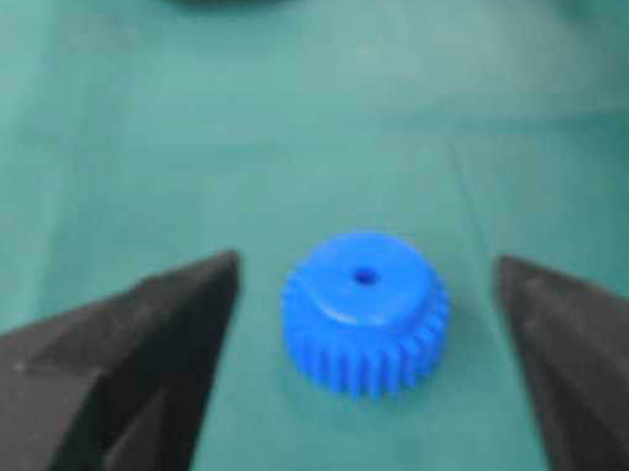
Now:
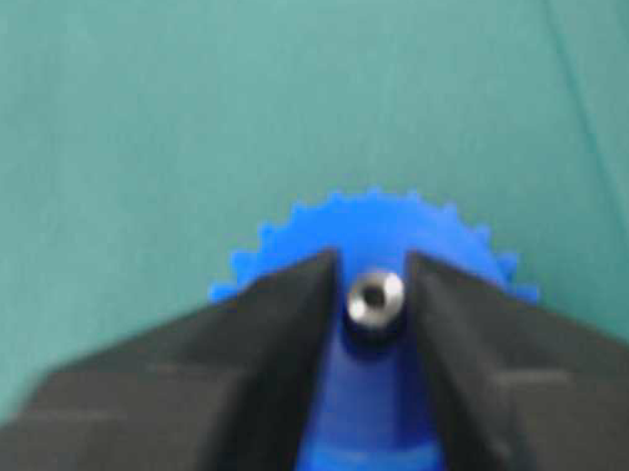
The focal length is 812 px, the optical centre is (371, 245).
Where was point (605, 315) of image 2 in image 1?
[484, 310]
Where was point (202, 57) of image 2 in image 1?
[279, 197]
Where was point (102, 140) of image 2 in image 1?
[228, 232]
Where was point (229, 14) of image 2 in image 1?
[292, 178]
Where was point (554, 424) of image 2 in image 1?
on the gripper
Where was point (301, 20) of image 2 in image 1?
[330, 181]
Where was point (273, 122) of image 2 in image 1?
[316, 226]
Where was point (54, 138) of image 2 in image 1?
[202, 231]
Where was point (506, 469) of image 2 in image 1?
on the gripper
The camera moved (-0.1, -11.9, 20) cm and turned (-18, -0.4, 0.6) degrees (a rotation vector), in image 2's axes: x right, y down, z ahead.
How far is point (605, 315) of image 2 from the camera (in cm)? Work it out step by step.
Match in image 1: (484, 310)
Lens distortion: small
With the camera's turn undone = (484, 310) rotated by (18, 0.4, -0.6) degrees = (492, 50)
Parallax in y = 50 - 315 = -265 px
Pixels from centre = 50 - 245 = -195 px
Depth = (focal length · move down - pixels from centre · move ahead) / parallax = (812 · (-11.9) - (-195) · 20) / (-265) = (-9662.8 - (-3900)) / (-265) = -5762.8 / (-265) = 21.7 cm
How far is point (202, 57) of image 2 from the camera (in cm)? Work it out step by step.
Match in image 1: (279, 197)
Lens distortion: small
With the camera's turn undone = (279, 197) rotated by (18, 0.4, -0.6) degrees = (276, -72)
Parallax in y = -72 - 57 = -129 px
Pixels from centre = -72 - 245 = -317 px
Depth = (focal length · move down - pixels from centre · move ahead) / parallax = (812 · (-11.9) - (-317) · 20) / (-129) = (-9662.8 - (-6340)) / (-129) = -3322.8 / (-129) = 25.8 cm
